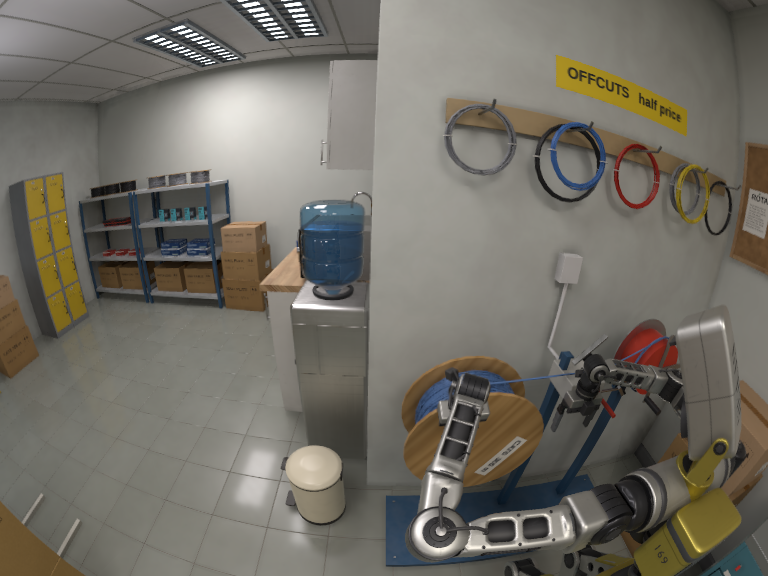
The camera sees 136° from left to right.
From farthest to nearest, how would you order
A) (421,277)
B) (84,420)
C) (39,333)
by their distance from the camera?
(39,333) > (84,420) > (421,277)

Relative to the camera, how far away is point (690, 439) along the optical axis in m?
0.33

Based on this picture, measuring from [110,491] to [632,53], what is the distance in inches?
127.08

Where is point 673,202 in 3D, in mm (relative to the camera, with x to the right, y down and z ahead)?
(1127, -333, 867)

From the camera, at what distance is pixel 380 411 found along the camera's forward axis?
128.3cm

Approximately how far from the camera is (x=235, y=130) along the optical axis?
3.06m

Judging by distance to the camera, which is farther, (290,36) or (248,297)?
(248,297)

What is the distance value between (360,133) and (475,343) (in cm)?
141.9

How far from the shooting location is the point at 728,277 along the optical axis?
96.8 centimetres

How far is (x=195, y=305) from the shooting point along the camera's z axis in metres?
3.37

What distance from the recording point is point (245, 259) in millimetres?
3130

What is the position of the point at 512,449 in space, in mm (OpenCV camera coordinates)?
(404, 508, 873)

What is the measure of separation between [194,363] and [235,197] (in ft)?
6.42

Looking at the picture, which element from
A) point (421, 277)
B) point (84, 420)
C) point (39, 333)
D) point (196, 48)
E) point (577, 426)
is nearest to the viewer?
point (421, 277)

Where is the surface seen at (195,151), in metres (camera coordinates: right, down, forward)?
(-2.226, -1.612, 3.129)

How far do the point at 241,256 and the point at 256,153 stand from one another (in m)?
1.17

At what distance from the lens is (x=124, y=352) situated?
2.34 m

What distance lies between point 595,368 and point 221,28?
3.18 metres

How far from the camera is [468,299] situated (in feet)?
3.57

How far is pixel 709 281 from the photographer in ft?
3.46

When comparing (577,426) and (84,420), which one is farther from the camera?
(84,420)

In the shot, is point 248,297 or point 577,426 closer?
point 577,426

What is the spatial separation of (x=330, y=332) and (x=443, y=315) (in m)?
0.49
